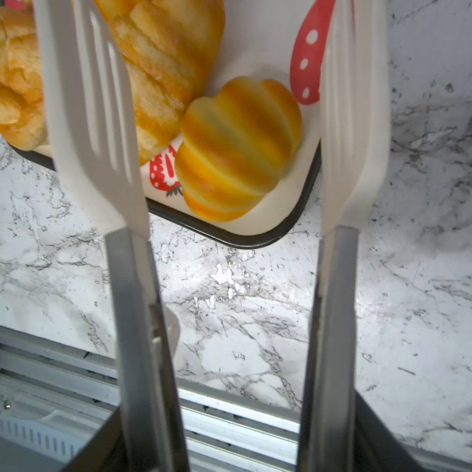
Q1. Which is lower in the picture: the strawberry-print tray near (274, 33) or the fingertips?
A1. the fingertips

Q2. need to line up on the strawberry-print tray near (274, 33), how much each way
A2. right: 1.1 centimetres, up: 11.7 centimetres

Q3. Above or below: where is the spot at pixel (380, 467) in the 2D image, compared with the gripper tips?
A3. below

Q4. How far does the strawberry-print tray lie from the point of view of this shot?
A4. 17.2 centimetres

